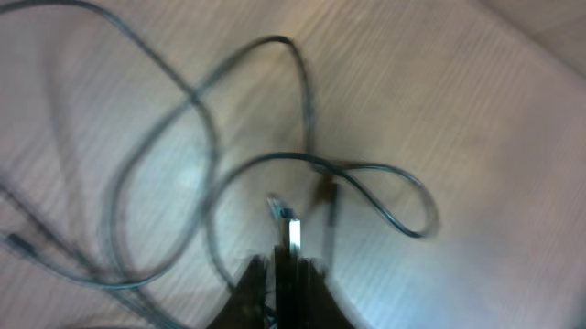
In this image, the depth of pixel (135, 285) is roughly 24.6 cm.
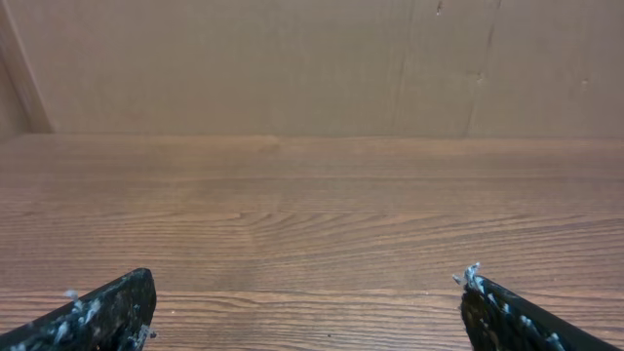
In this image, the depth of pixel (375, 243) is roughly 35.8 cm.
